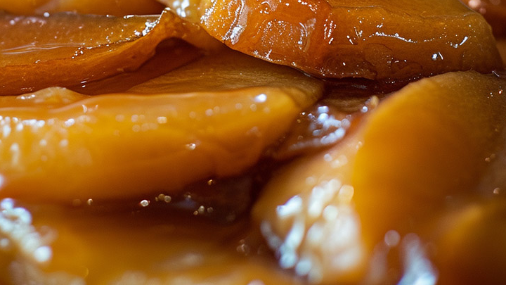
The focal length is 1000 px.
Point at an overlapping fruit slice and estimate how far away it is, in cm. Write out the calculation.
Location: (344, 24)
Edge pixels: (202, 3), (495, 46)
Span in pixels = √((495 − 202)² + (46 − 3)²) = 296 px
Actual span ≈ 5.0 cm
Depth = focal length × actual span / span in pixels = 1000 × 5.0 / 296 = 16.9 cm
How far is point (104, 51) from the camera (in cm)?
17.1
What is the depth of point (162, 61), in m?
0.177
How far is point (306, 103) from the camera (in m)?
0.163
